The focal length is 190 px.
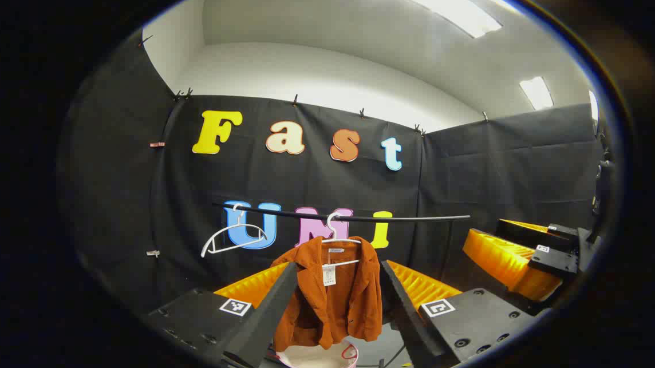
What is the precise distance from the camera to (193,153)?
35.73 inches

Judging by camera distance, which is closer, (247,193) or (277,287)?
(277,287)

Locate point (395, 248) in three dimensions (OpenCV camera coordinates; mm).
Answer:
(455, 505, 1117)

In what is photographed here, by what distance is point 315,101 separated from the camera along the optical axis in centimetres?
120.4

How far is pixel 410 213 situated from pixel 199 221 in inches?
53.80

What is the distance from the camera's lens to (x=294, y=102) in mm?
1132

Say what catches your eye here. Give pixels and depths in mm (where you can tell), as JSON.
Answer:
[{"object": "pale laundry hamper", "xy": [320, 363]}, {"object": "white hanger", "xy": [334, 236]}, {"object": "rust-orange jacket", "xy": [331, 290], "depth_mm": 567}]

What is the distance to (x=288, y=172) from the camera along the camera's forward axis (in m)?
1.053

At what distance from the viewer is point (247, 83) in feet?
4.085

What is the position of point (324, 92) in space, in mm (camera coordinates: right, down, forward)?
(-36, -930, 1455)

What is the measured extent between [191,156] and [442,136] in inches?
66.23

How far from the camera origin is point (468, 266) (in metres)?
0.715

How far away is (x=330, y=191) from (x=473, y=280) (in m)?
1.095

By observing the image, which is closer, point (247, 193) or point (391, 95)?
point (247, 193)

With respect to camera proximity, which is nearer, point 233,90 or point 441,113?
point 233,90

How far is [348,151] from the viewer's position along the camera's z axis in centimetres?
116.0

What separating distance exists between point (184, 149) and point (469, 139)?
190.5cm

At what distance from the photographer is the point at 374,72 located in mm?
1669
